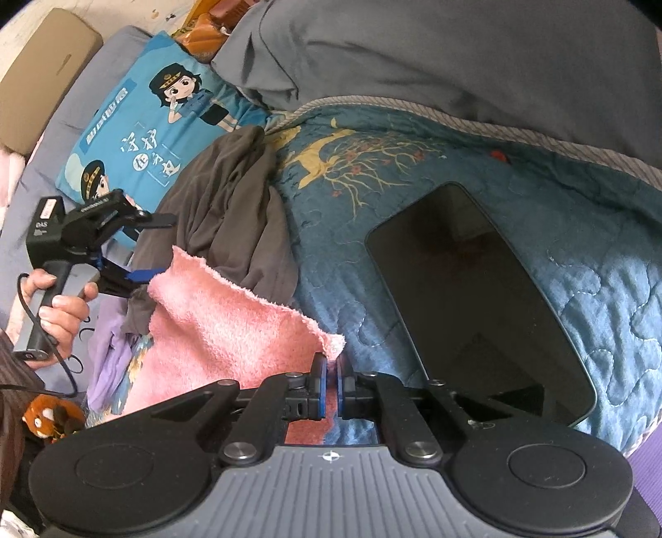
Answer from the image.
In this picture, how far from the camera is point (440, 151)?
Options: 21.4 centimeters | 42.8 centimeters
21.4 centimeters
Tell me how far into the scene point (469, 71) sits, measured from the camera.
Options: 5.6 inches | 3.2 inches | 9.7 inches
5.6 inches
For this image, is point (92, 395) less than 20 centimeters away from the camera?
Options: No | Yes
No
